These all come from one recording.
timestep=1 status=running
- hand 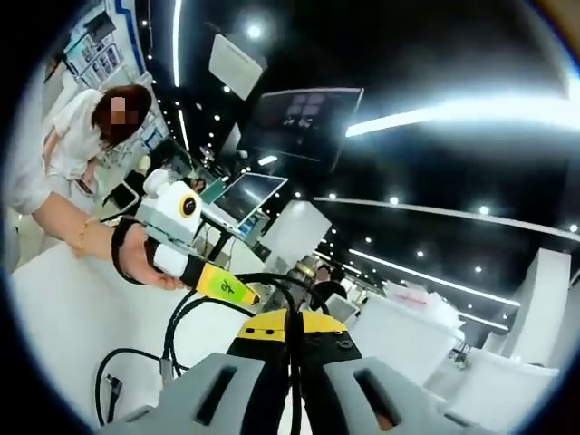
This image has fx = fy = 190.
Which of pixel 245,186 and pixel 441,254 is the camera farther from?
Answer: pixel 441,254
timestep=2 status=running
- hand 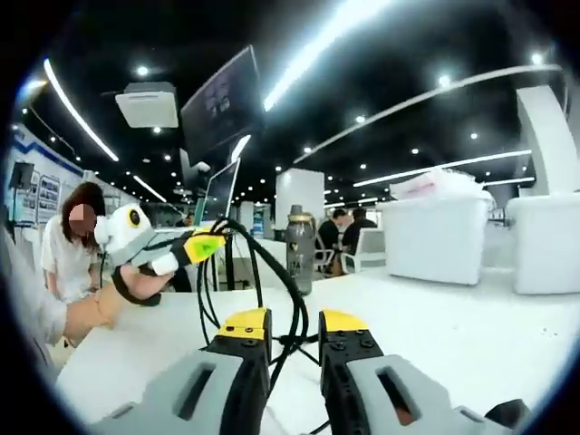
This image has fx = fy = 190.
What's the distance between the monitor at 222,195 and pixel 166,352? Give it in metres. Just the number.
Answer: 0.59
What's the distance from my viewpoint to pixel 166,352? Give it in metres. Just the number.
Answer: 0.17
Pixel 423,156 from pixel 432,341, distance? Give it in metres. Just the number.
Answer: 5.09
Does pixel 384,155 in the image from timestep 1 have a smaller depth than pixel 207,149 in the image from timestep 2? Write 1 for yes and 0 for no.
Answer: 0
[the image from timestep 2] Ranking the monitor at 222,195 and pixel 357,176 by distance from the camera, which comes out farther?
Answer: pixel 357,176
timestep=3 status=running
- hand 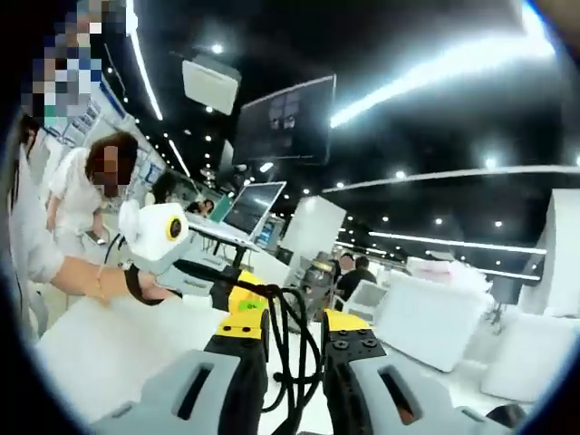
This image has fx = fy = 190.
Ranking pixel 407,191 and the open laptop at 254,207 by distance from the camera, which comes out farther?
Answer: pixel 407,191
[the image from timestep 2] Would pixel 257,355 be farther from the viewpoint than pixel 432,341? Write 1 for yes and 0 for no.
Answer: 0
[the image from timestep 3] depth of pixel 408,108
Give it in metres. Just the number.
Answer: 1.88
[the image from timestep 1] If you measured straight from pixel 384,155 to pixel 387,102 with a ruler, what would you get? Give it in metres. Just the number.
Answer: 0.98
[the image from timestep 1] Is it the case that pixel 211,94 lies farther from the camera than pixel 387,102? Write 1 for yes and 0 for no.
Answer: 1
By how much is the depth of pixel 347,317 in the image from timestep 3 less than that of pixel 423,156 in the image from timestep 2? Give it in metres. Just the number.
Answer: 3.89
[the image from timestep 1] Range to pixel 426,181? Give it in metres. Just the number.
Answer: 2.46
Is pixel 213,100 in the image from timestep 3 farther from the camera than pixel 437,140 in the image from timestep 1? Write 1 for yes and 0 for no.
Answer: 1
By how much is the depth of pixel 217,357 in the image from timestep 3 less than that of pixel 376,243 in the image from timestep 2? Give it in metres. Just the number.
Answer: 2.16
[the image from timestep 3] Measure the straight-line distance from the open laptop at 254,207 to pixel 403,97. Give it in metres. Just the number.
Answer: 2.29
